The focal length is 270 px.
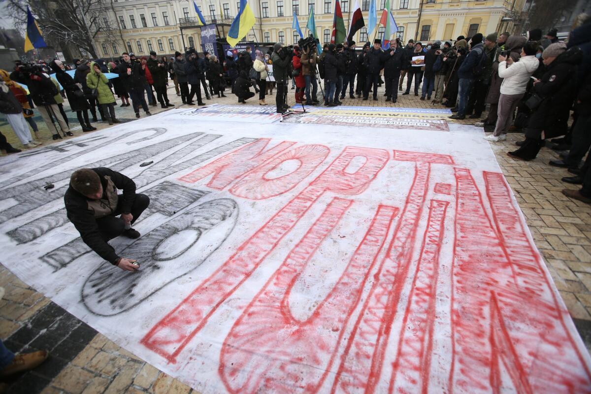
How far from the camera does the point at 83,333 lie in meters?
2.12

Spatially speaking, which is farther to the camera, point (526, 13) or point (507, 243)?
point (526, 13)

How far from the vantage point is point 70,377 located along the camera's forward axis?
1842mm

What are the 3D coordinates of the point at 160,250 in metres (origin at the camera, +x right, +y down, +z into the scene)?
(-1.47, 0.58, 2.91)

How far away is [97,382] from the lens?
1810 mm

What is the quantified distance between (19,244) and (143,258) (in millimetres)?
1690

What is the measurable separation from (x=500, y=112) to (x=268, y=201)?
16.7 feet

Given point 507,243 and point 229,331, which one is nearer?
point 229,331

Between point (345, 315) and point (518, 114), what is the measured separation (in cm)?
668

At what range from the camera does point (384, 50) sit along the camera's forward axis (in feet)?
29.7

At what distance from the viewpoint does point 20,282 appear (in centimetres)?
263

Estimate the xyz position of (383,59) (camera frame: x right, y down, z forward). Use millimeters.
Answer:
(2912, -4560, 8883)

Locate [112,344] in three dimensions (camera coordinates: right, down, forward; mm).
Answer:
(-1383, 1111, 2027)

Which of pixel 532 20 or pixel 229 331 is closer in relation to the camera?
pixel 229 331

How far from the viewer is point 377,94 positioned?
432 inches

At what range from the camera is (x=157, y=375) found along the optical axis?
1.82m

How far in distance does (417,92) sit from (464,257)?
32.4ft

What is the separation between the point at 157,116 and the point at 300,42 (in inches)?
207

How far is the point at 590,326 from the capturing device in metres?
1.95

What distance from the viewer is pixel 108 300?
237 cm

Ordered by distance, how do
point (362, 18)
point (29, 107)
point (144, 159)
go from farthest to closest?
point (362, 18) → point (29, 107) → point (144, 159)

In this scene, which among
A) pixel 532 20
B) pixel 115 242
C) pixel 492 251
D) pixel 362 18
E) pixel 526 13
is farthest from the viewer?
pixel 526 13

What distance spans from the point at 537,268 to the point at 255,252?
2649 mm
